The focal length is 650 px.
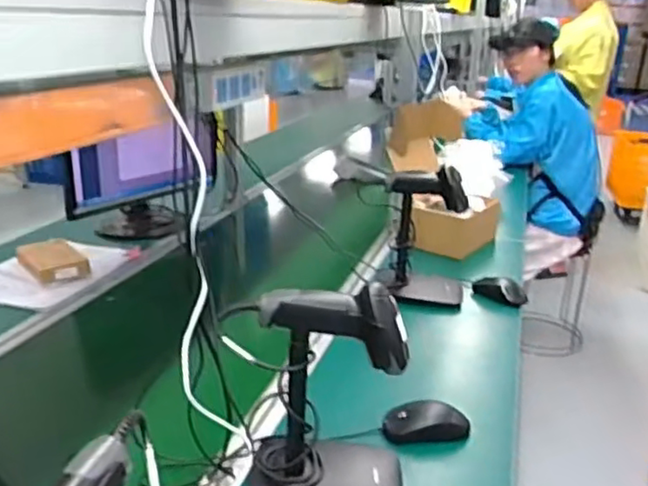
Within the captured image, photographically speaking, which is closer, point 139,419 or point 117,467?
point 117,467

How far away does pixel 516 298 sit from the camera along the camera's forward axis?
1.28 m

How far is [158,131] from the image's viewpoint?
5.004 ft

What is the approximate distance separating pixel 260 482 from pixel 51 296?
68.6cm

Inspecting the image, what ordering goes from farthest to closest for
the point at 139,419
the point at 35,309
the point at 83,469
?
the point at 35,309 → the point at 139,419 → the point at 83,469

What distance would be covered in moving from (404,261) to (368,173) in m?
0.97

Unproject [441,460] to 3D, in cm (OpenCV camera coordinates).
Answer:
(14.5, 26.7, 78.5)

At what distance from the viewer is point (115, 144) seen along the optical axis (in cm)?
150.2

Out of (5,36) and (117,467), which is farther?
(5,36)

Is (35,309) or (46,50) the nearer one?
(46,50)

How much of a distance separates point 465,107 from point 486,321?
1621 millimetres

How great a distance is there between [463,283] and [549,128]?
1456 millimetres

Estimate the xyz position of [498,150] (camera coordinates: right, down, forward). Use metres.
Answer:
(0.691, -0.362, 2.554)

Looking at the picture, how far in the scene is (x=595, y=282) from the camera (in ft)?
8.92

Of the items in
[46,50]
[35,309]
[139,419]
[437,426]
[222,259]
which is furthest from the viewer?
[222,259]

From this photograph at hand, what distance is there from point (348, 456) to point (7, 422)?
0.69m

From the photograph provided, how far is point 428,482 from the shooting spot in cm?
74.4

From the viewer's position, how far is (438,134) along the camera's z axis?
1.76m

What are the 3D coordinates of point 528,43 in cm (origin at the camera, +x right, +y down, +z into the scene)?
(79.2, -76.9, 251.3)

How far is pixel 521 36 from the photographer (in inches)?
98.70

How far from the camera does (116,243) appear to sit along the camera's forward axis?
1591mm

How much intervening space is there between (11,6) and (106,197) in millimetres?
1028

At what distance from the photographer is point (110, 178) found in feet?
4.98
